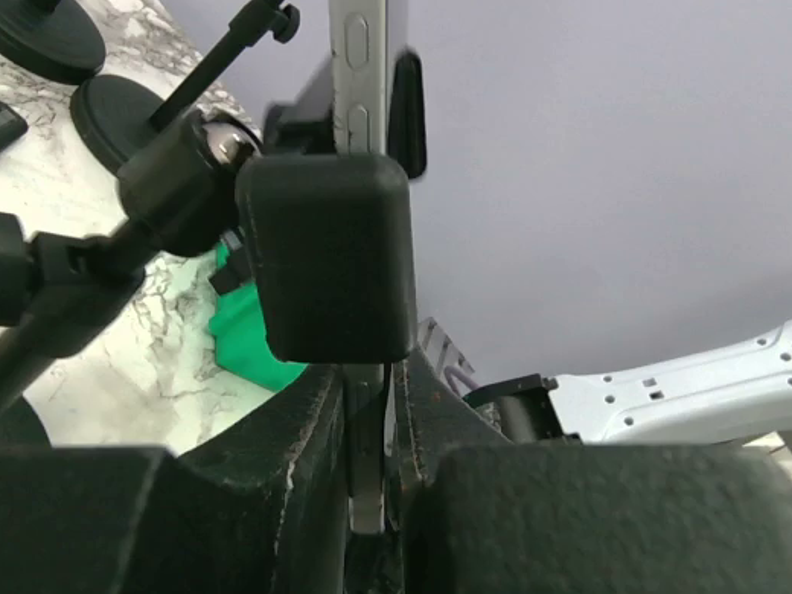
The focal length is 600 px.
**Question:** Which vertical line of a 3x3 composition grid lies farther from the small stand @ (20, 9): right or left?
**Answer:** right

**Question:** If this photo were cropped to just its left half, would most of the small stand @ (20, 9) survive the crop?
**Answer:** yes

